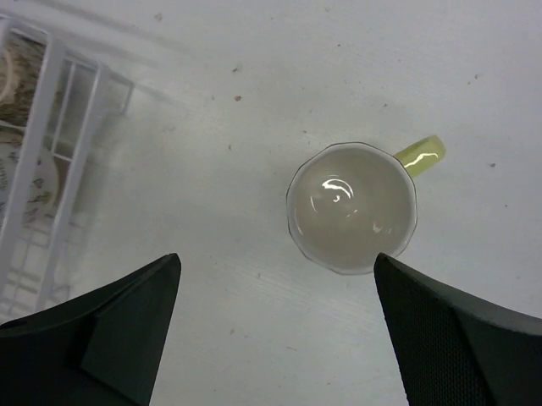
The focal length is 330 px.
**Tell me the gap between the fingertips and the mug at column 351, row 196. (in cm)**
roughly 18.8 centimeters

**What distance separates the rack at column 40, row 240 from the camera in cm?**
roughly 34.5 centimeters

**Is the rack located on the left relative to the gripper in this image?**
yes

